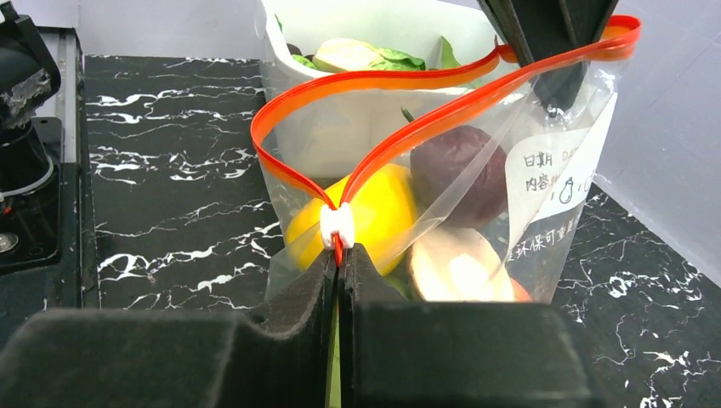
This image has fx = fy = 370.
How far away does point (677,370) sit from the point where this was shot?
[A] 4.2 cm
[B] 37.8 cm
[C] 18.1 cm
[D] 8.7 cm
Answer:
[B] 37.8 cm
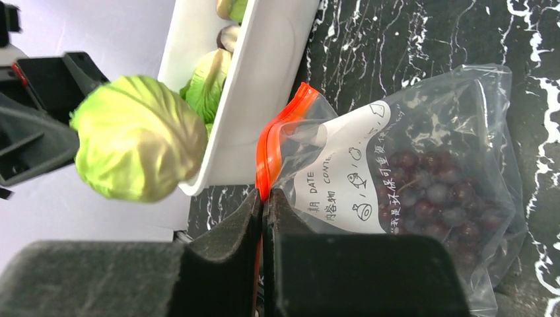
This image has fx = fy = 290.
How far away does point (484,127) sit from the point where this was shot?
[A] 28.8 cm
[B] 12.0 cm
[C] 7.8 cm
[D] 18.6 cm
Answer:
[A] 28.8 cm
